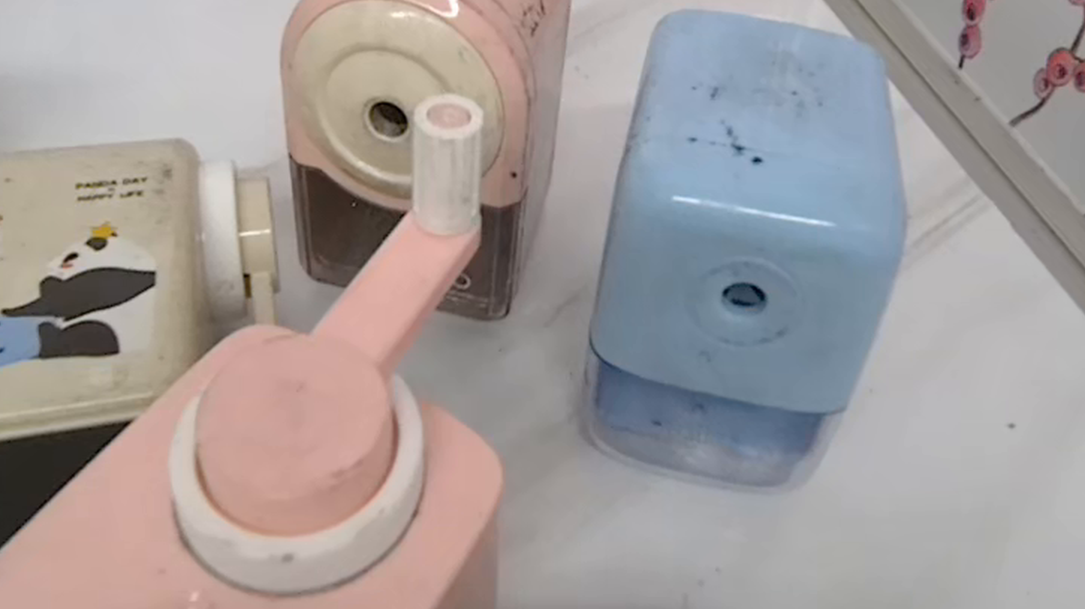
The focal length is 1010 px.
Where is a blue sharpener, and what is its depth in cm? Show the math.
Pixel: (762, 201)
Edges: (609, 224), (892, 280)
Size in pixels = √((892 − 609)² + (280 − 224)²) = 288 px
Real size ≈ 5.0 cm
Distance = focal length × real size ÷ size in pixels = 1010 × 5.0 ÷ 288 = 17.5 cm
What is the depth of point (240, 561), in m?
0.13
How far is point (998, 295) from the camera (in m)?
0.27
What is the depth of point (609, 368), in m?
0.20
